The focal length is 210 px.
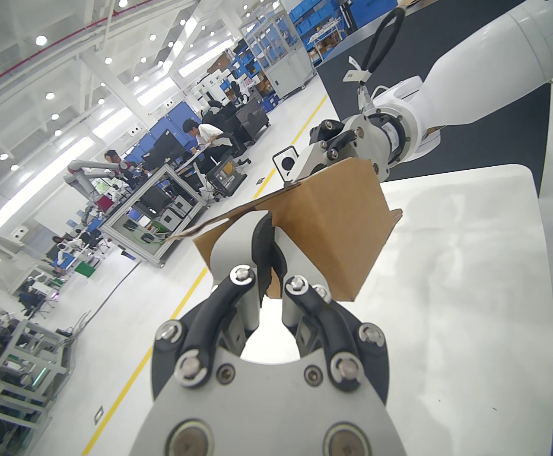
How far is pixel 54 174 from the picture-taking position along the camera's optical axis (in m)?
5.984

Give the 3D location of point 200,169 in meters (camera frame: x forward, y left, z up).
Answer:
(3.076, 1.028, 0.908)

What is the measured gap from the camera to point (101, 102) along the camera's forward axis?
6349 millimetres

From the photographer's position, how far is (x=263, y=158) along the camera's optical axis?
321.8 cm

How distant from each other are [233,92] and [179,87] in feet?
13.632

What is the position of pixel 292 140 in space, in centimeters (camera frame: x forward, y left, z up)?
(298.8, -34.2, 130.3)

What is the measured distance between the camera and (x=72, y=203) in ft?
20.299

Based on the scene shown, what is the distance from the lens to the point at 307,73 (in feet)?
15.456

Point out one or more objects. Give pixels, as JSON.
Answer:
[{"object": "cardboard", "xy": [328, 225]}]

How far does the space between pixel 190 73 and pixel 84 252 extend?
6.732 m

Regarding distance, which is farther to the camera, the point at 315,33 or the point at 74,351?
the point at 315,33

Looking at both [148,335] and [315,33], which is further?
[315,33]

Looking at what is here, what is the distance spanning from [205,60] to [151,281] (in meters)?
7.864

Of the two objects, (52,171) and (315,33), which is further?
(52,171)

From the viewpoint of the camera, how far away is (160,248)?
109.56 inches

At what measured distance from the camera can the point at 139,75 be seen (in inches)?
261.08

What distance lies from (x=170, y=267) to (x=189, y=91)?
698.8cm

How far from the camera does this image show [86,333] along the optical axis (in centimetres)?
294.4
